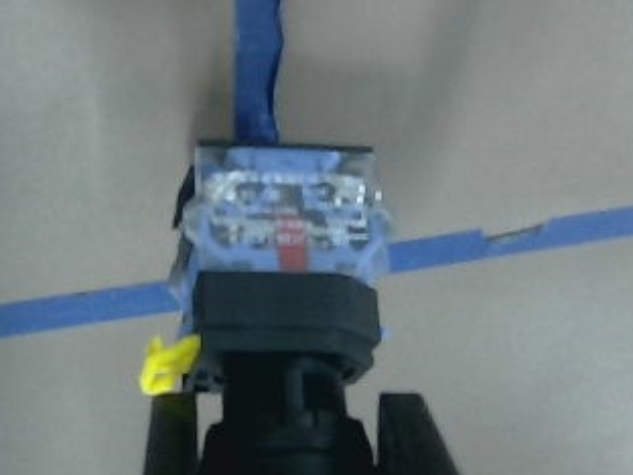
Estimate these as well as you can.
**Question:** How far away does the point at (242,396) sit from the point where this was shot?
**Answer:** 14.4 centimetres

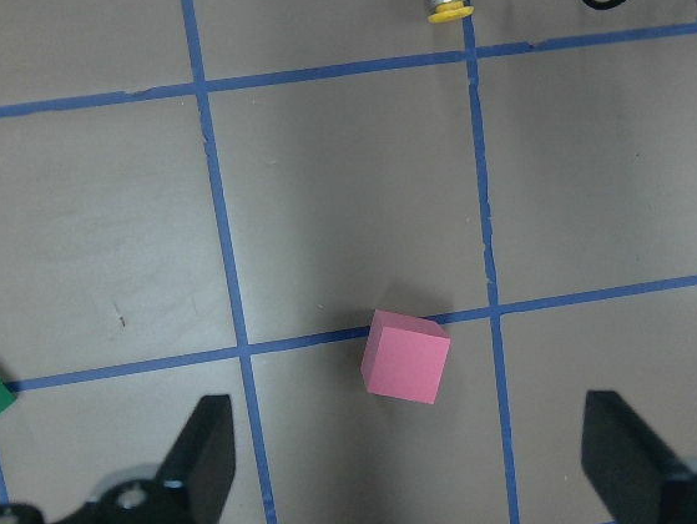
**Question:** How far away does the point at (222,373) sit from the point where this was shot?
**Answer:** 53.7 centimetres

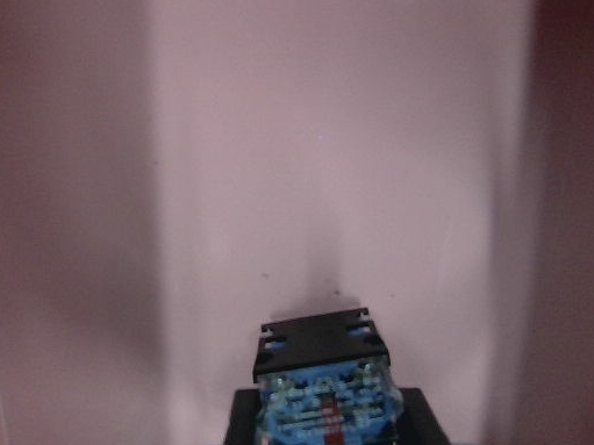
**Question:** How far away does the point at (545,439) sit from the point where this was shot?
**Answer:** 17.2 centimetres

